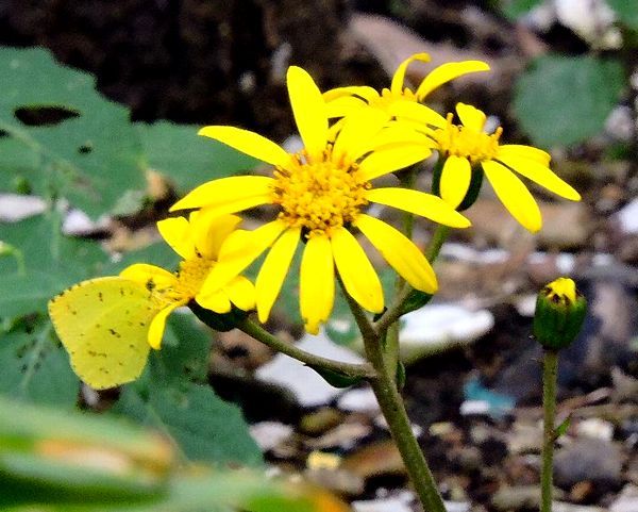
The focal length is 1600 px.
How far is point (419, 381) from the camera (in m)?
0.54
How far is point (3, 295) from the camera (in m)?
0.37
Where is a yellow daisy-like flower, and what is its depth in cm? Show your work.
Position in the image: (321, 209)
Edge pixels: (194, 190), (466, 226)
Size in the image = √((466 - 194)² + (226 - 190)²) = 274 px
Real size ≈ 5.2 cm
Distance from the camera = focal length · real size / size in the image = 1600 · 5.2 / 274 = 30.4 cm
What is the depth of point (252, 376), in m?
0.54
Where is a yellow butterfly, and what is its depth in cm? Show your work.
Position in the image: (105, 328)
Edge pixels: (98, 278), (113, 386)
Size in the image = √((113 - 98)² + (386 - 278)²) = 109 px
Real size ≈ 2.3 cm
Distance from the camera = focal length · real size / size in the image = 1600 · 2.3 / 109 = 33.8 cm
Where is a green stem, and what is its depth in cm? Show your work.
Position in the image: (304, 354)
Edge pixels: (237, 327), (371, 377)
Size in the image = √((371 - 237)² + (377 - 327)²) = 143 px
Real size ≈ 2.8 cm
Distance from the camera = focal length · real size / size in the image = 1600 · 2.8 / 143 = 31.3 cm
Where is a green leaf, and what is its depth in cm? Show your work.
Position in the image: (191, 420)
Edge pixels: (124, 389), (261, 453)
Size in the image = √((261 - 124)² + (453 - 389)²) = 151 px
Real size ≈ 3.6 cm
Distance from the camera = focal length · real size / size in the image = 1600 · 3.6 / 151 = 38.1 cm
